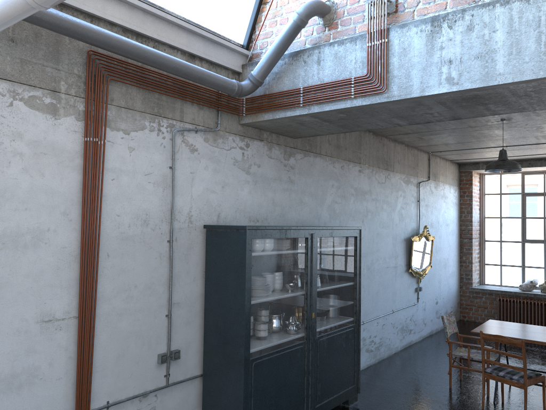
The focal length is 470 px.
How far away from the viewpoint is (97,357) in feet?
12.7

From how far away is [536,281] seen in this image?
36.6 ft

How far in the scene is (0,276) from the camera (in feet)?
10.8

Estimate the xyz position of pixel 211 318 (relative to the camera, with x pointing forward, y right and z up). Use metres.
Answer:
(4.68, -0.60, -1.13)

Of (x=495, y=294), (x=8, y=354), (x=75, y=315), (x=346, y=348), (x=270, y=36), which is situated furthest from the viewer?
(x=495, y=294)

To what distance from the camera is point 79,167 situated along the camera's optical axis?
12.4ft

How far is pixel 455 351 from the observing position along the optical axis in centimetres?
707

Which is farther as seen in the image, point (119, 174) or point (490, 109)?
point (490, 109)

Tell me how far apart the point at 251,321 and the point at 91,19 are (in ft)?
9.87

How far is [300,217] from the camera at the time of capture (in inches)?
246

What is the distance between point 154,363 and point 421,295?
6788mm

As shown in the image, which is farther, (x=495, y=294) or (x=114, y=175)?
(x=495, y=294)

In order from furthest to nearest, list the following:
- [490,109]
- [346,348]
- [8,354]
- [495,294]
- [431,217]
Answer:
[495,294] > [431,217] > [346,348] > [490,109] > [8,354]

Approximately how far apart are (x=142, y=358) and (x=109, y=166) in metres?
1.72

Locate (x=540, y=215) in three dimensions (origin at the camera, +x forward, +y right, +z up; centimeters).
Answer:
(1146, 650, -25)

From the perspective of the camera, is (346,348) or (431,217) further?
(431,217)

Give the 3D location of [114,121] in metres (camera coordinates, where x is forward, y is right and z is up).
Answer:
(4.03, -1.35, 0.71)

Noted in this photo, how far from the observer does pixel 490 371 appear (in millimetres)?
5980

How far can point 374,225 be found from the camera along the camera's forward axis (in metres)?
7.98

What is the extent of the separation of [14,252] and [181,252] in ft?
5.12

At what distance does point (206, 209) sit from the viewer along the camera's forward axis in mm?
4882

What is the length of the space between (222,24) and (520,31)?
2875 mm

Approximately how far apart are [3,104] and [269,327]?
120 inches
